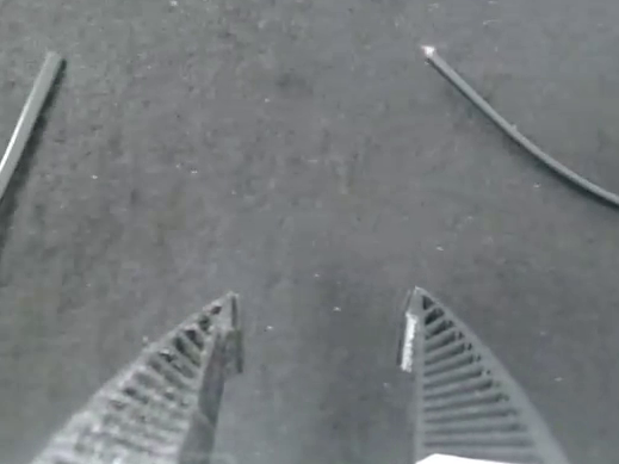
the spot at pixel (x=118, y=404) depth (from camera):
9.2 cm.
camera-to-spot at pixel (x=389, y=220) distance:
17.3 cm.
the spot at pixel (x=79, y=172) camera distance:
17.4 cm.
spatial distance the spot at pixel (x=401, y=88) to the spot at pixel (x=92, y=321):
12.5 cm.
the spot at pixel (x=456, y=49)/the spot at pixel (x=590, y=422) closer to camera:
The spot at pixel (x=590, y=422).
